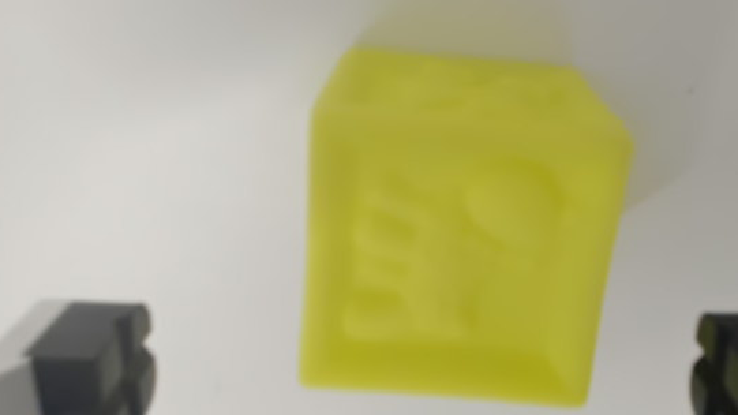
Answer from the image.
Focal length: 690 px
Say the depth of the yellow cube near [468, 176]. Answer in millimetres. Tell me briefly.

The depth is 115 mm.

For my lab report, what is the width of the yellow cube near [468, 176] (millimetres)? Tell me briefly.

Just about 51 mm.

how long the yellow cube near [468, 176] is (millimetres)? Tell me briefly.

It's 73 mm long.

